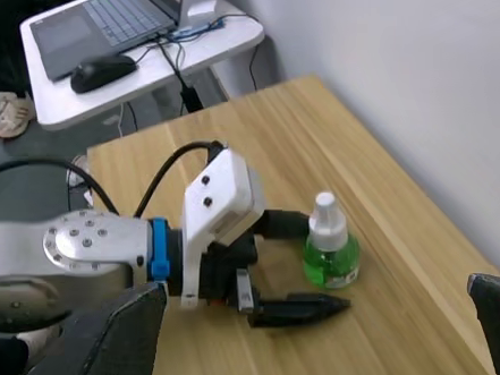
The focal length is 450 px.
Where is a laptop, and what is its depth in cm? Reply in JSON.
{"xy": [125, 17], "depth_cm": 86.4}
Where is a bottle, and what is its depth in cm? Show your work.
Location: (331, 247)
Endpoints: (307, 240), (356, 240)
Apparent span = 356 - 307 = 49 px
Actual span ≈ 3.7 cm
Distance from the camera = focal length × actual span / apparent span = 450 × 3.7 / 49 = 34.0 cm
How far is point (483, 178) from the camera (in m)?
0.33
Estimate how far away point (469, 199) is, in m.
0.36
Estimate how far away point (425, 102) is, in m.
0.37
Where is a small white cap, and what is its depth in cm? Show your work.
Location: (329, 224)
Endpoints: (328, 192), (328, 250)
Apparent span = 250 - 192 = 58 px
Actual span ≈ 4.3 cm
Distance from the camera = focal length × actual span / apparent span = 450 × 4.3 / 58 = 33.4 cm
